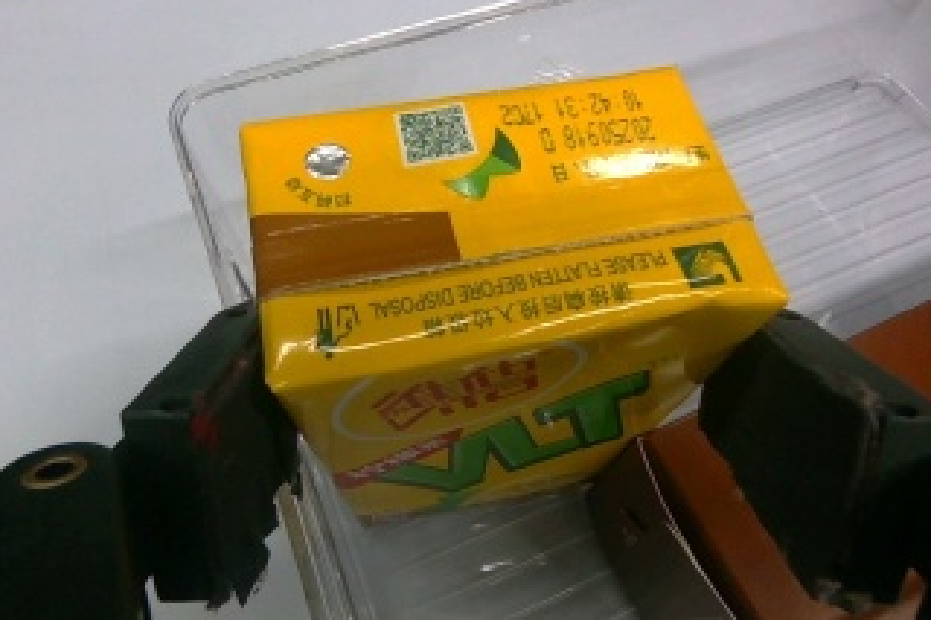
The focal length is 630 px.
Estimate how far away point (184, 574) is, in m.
0.07
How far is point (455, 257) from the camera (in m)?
0.07
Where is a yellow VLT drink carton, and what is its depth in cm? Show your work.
Position in the image: (516, 272)
Edges: (262, 327), (770, 259)
Size in the image = sqrt((770 - 262)**2 + (327 - 259)**2) = 513 px
Physical size ~ 5.5 cm
Depth = focal length * physical size / size in the image = 630 * 5.5 / 513 = 6.8 cm
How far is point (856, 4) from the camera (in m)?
0.28
